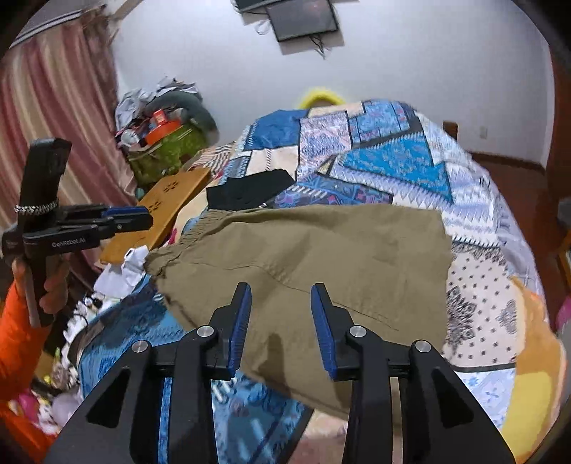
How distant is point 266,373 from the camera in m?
0.140

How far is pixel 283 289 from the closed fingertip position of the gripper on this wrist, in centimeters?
7.0

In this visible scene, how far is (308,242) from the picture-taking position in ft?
0.798

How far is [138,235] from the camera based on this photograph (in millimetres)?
658

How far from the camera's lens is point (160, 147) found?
133.3cm

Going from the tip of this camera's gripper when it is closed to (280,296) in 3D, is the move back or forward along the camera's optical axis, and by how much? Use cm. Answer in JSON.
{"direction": "forward", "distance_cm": 6.3}

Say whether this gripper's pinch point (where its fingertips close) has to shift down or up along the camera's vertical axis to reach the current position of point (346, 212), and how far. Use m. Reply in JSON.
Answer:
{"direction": "up", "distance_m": 0.070}

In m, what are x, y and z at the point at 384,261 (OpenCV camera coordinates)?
(0.120, 0.029, 0.231)

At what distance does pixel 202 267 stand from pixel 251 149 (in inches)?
23.55

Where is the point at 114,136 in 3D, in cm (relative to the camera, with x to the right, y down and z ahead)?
(-143.5, -87.3, 136.6)

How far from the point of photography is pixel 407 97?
3.513 ft

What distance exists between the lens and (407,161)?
0.403 meters

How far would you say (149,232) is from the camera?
64.4 cm

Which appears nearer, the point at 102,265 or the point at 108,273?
the point at 108,273

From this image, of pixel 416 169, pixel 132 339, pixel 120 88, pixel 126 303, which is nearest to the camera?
pixel 132 339

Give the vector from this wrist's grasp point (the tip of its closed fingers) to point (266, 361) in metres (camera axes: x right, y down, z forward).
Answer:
(-0.010, 0.056, 0.017)

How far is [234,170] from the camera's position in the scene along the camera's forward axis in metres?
0.679

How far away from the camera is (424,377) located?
49mm

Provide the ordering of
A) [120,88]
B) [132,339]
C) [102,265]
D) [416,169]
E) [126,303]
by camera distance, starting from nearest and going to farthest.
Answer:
[132,339] < [126,303] < [416,169] < [102,265] < [120,88]

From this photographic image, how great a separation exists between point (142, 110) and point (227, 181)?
59.08 inches

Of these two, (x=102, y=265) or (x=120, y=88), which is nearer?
(x=102, y=265)

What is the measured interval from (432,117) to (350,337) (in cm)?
169.5

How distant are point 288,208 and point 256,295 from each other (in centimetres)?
13.4

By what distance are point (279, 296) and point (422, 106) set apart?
1609 millimetres

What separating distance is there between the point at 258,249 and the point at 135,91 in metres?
2.102

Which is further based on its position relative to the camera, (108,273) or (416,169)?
(108,273)

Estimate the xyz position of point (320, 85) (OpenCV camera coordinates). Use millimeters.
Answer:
(276, -1008, 1203)
